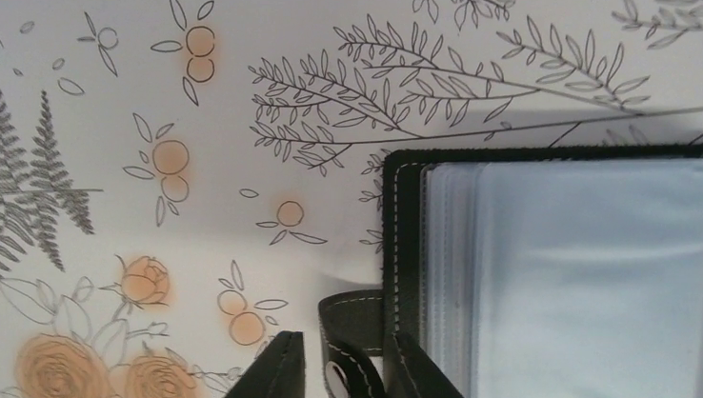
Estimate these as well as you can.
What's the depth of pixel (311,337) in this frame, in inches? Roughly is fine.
approx. 5 in
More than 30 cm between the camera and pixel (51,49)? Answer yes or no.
no
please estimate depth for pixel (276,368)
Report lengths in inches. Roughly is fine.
approx. 3 in
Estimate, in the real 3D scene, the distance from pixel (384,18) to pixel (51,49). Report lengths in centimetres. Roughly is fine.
approx. 11 cm
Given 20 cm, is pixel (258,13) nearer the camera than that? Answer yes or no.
yes
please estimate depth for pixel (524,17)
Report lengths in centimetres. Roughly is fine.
approx. 11 cm
